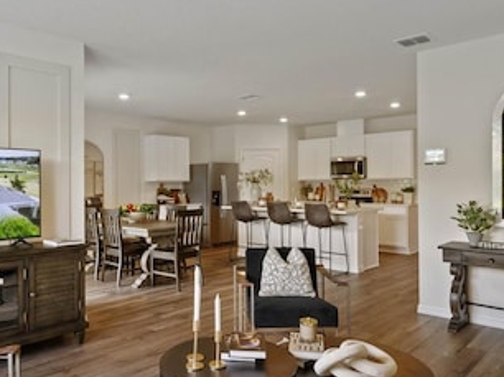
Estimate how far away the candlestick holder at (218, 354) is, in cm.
214.3
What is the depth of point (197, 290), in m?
2.08
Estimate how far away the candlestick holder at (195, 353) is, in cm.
212.2
